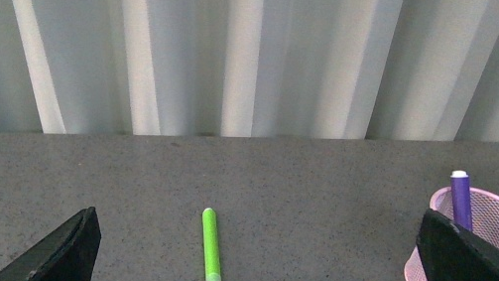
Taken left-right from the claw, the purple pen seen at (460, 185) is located 0.227 m right.
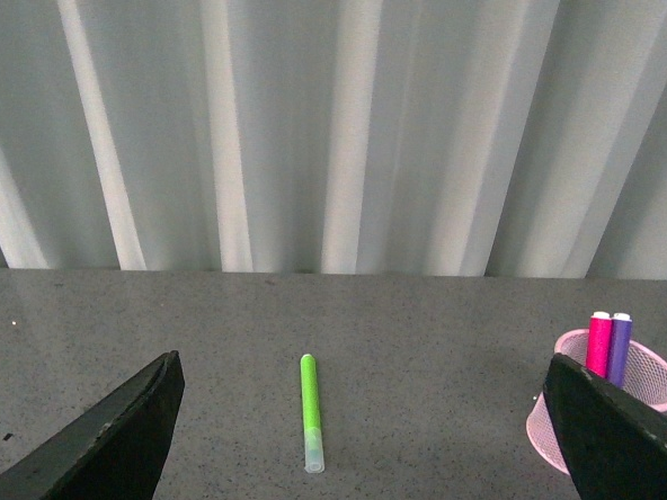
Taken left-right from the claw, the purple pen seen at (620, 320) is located 0.238 m right.
